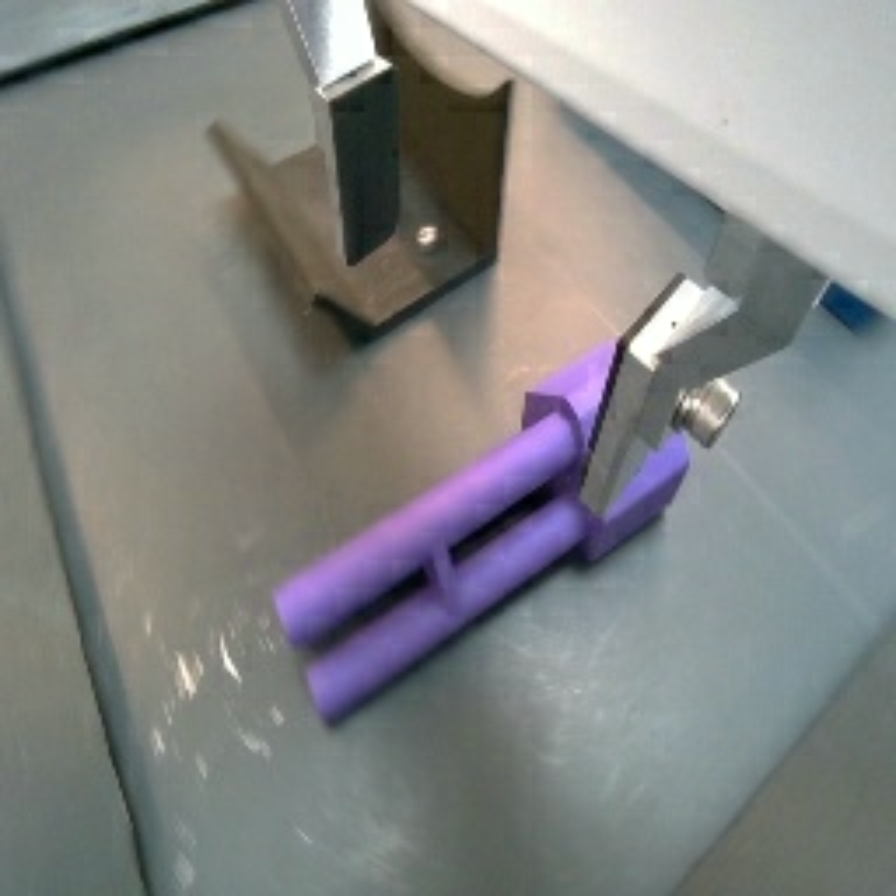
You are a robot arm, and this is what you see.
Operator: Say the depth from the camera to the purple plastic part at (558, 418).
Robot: ~19.5 centimetres
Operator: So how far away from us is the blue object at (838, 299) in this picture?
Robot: ~27.4 centimetres
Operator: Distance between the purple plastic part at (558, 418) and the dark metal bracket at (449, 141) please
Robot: ~14.3 centimetres
